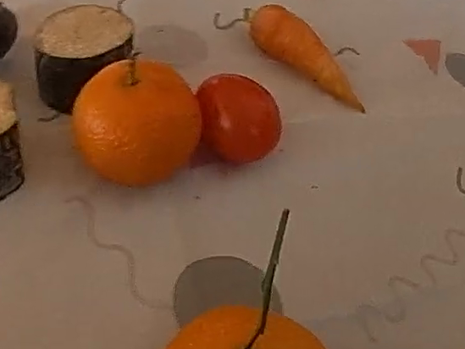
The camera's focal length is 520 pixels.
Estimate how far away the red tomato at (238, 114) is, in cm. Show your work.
Actual size ≈ 3.0 cm
Edge pixels: (234, 74), (245, 164)
Size in pixels = √((245 - 234)² + (164 - 74)²) = 91 px
Depth = focal length · actual size / size in pixels = 520 · 3.0 / 91 = 17.1 cm
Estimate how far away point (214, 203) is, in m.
0.16
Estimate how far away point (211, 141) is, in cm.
16.2
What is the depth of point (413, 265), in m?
0.17
